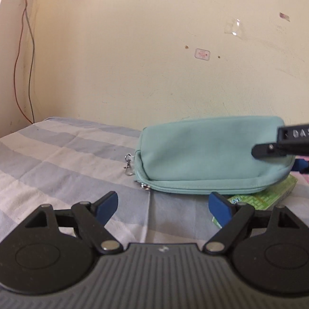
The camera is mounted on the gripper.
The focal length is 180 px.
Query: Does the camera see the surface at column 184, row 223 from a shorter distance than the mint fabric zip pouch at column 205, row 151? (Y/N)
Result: Y
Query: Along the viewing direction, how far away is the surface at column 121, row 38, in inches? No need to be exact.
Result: 14 in
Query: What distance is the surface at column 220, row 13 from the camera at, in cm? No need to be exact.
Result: 28 cm
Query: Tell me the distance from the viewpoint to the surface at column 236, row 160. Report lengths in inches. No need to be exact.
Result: 8 in
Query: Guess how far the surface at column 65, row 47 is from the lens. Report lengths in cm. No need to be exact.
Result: 38 cm
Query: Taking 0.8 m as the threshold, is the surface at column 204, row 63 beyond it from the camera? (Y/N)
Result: N
